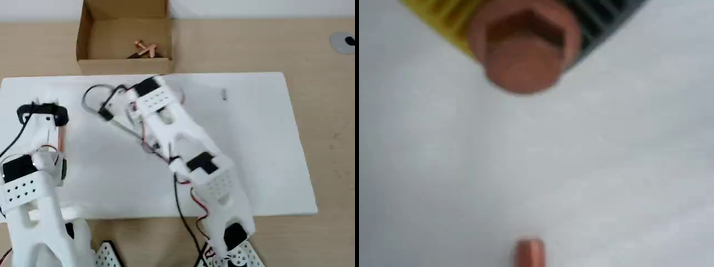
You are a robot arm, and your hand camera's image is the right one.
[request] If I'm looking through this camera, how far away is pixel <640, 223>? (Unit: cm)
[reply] 18.3
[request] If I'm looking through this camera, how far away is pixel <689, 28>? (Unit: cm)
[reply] 15.5
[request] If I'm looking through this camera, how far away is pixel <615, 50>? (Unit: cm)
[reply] 16.5
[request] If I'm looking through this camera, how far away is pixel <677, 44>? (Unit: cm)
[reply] 15.8
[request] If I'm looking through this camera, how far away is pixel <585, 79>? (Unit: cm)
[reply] 17.1
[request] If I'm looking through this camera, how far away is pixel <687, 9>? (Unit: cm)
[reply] 15.3
